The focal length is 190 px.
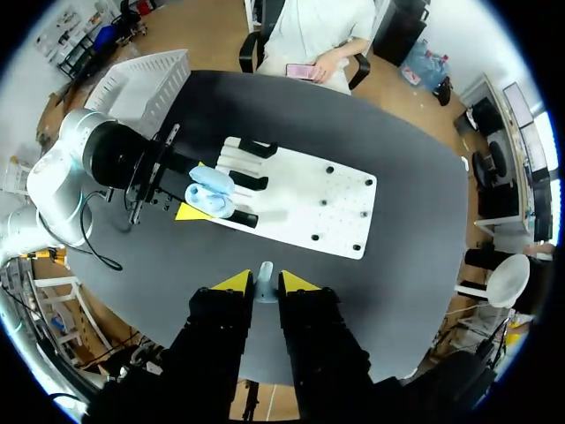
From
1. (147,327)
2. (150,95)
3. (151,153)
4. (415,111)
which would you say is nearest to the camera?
(151,153)

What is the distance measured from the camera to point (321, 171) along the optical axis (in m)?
0.321

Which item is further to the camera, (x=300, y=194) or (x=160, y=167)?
(x=300, y=194)

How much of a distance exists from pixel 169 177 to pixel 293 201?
201mm

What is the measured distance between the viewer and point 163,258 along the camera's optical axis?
31.1 centimetres

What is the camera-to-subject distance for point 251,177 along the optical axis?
0.300 m

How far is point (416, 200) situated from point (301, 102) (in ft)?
1.079

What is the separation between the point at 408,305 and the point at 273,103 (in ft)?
1.754

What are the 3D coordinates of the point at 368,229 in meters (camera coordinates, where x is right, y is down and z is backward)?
(0.176, 0.042, -0.309)

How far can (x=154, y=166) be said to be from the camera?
0.181m

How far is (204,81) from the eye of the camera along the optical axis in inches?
14.15

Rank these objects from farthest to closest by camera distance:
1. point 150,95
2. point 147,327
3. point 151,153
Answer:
point 150,95 → point 147,327 → point 151,153

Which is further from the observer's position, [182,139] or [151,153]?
[182,139]

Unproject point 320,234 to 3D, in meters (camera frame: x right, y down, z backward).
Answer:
(0.081, 0.048, -0.309)

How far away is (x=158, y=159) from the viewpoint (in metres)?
0.182

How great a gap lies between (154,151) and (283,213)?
220 millimetres

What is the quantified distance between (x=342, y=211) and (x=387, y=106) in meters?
1.427

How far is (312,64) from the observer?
60.5cm

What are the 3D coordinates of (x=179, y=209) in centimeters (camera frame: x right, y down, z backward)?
(-9.7, 0.4, -17.9)

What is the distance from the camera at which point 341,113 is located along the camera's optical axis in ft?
1.127

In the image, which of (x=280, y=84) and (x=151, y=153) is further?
(x=280, y=84)

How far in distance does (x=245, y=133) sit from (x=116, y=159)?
248mm

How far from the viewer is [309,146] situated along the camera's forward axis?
1.097ft
